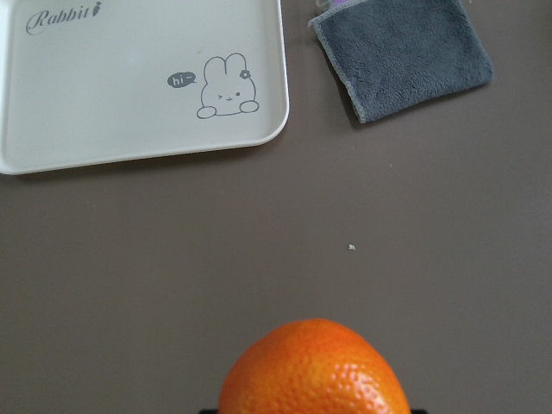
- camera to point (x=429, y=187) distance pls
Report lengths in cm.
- approx. 34.1 centimeters
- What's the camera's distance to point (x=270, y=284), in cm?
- approx. 34.5 centimeters
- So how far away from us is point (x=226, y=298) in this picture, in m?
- approx. 0.348 meters
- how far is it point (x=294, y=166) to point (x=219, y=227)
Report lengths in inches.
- approx. 3.4 inches
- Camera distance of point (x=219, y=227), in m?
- approx. 0.361 meters
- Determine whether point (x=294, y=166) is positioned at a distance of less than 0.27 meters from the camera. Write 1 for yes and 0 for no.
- 0
